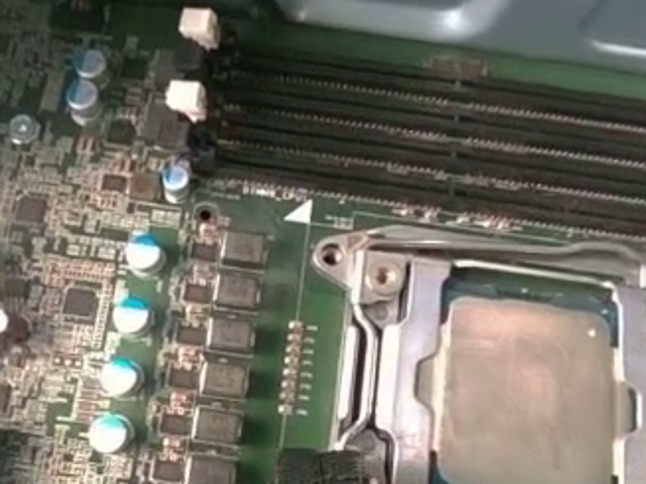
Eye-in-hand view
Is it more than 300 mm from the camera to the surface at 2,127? no
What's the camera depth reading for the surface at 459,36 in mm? roughly 211 mm
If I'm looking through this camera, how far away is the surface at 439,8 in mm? roughly 206 mm
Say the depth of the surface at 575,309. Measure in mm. roughly 195 mm
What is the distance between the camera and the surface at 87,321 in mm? roughly 184 mm
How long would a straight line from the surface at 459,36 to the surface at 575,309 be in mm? roughly 77 mm
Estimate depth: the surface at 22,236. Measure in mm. roughly 187 mm
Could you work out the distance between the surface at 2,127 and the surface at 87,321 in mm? roughly 55 mm
